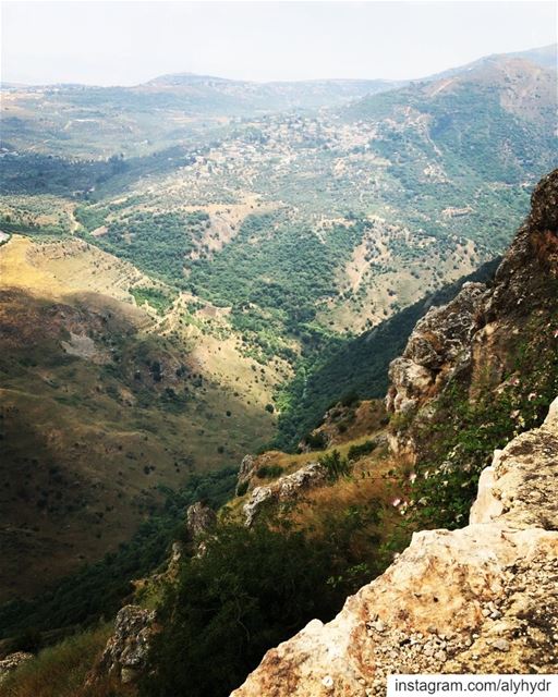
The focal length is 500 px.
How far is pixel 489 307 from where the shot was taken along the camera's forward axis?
27.0m

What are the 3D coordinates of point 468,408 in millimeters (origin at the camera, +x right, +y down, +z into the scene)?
(7689, 2460, 20438)

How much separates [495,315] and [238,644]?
19905mm

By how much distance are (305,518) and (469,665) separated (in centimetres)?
1433

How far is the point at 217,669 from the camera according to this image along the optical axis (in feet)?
48.1

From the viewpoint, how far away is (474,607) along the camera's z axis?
926 cm

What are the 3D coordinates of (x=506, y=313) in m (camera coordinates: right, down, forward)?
(11.51, -1.79, 25.45)

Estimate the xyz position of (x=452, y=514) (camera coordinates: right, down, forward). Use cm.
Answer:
(528, 505, 1526)

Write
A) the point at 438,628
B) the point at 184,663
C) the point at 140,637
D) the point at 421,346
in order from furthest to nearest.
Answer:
the point at 421,346 > the point at 140,637 > the point at 184,663 > the point at 438,628

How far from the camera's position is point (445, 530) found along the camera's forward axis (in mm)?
10641

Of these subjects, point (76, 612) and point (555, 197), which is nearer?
point (555, 197)

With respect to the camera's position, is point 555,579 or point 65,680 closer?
point 555,579

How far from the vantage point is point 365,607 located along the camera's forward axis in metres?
9.91

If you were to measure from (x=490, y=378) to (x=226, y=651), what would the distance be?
14972 mm

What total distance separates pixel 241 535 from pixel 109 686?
373 inches

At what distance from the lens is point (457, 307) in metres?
37.8

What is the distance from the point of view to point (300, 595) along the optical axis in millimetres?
16078

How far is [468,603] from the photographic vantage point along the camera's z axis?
9328 mm

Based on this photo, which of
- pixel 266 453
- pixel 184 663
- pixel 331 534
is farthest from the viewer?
pixel 266 453

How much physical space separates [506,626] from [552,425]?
6911 millimetres

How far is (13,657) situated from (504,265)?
43101mm

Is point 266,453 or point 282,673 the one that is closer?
point 282,673

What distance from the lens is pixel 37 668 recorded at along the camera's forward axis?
27.1 metres
